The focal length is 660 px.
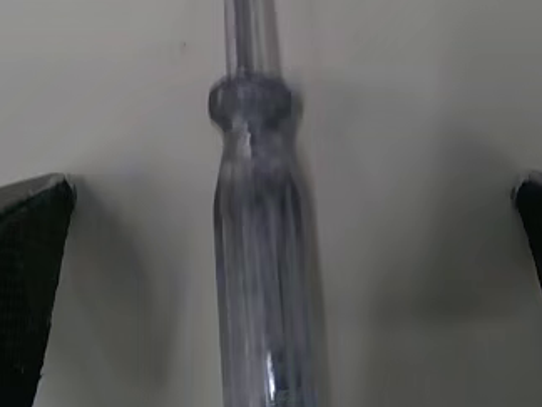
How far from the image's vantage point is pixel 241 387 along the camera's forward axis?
94mm

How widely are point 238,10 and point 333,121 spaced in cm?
2.4

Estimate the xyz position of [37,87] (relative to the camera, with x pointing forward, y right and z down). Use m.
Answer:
(0.103, -0.038, -0.019)

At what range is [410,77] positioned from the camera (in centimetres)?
10.5

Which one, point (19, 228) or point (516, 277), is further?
point (516, 277)

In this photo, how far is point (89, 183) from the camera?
10.1 centimetres

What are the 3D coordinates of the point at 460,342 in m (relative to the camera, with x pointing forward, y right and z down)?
(0.099, 0.027, 0.020)

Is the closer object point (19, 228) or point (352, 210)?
point (19, 228)

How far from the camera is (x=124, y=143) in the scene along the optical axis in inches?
4.02

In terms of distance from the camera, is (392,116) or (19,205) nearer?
(19,205)

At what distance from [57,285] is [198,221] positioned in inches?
0.88

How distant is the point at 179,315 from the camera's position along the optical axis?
0.10 meters

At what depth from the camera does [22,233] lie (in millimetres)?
80

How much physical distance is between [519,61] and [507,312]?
0.04 meters

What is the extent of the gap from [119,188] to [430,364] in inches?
2.08

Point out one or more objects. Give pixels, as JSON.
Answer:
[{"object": "clear-handled screwdriver", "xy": [270, 314]}]

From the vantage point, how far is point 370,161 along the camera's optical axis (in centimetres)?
10.2

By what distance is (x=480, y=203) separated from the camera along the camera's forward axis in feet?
0.34
